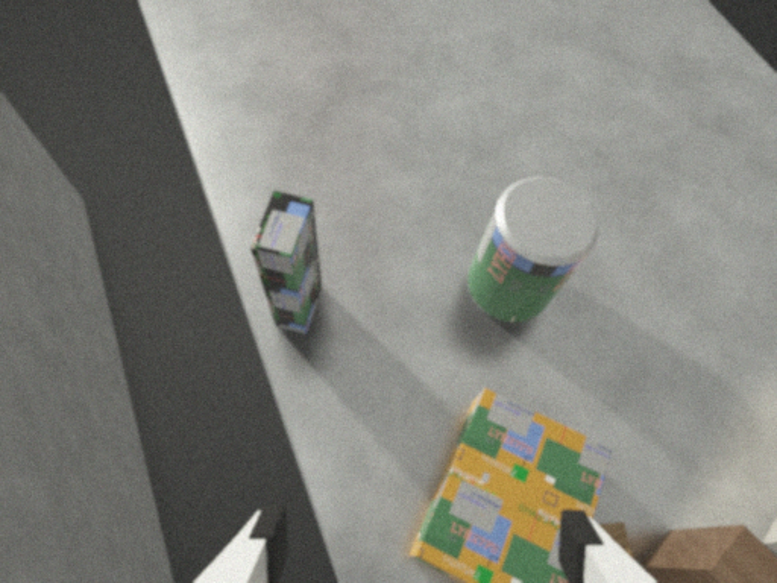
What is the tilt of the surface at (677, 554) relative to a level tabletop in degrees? 90°
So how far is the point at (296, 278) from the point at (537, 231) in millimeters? 168mm
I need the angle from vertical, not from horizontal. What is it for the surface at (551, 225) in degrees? 90°
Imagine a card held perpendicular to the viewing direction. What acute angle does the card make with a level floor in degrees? 26°
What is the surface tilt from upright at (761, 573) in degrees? 90°
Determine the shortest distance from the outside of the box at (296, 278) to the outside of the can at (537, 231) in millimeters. 127mm
